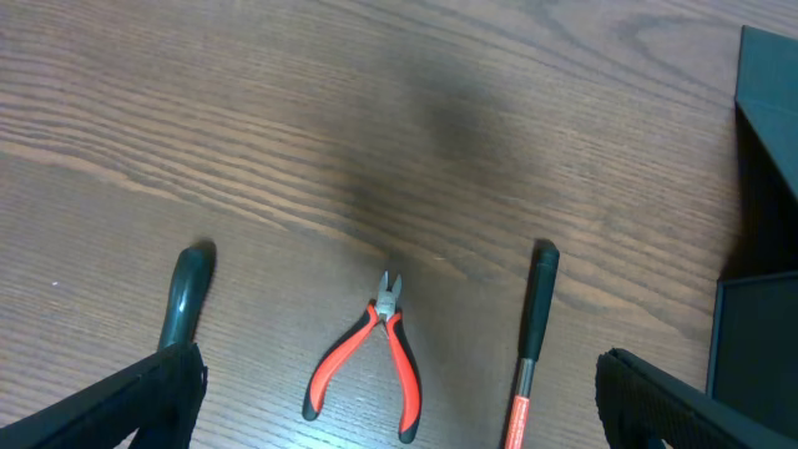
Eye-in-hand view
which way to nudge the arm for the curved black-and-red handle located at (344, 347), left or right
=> left
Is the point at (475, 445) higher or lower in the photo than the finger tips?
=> lower
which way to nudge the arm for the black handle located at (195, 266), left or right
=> left
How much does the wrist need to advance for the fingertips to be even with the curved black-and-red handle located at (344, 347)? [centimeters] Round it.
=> 13 centimeters
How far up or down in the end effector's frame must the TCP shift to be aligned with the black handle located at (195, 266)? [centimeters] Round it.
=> down: 7 centimeters
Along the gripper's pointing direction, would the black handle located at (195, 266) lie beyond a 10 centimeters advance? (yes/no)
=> yes
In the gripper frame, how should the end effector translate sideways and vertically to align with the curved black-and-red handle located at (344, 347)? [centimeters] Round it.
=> left: 4 centimeters / down: 12 centimeters
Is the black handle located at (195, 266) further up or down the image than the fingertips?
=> up
